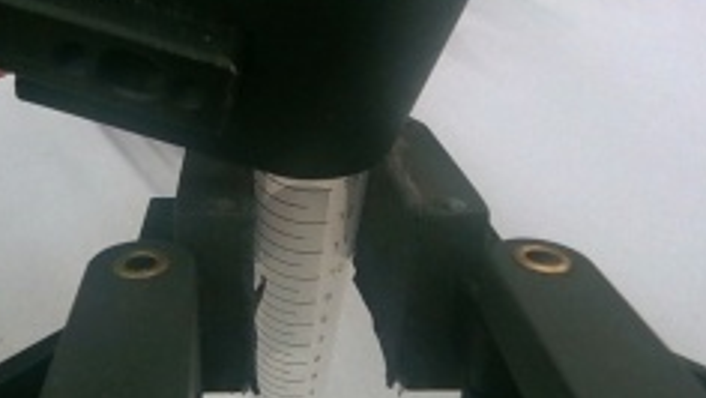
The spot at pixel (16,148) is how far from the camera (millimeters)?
about 251 mm
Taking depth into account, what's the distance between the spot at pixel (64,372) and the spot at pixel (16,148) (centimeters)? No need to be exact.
about 22 cm
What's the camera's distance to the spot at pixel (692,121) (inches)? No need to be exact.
about 11 in
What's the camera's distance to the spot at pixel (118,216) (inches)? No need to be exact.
about 9 in
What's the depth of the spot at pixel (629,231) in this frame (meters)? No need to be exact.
about 0.24 m
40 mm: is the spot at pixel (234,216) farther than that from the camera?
yes
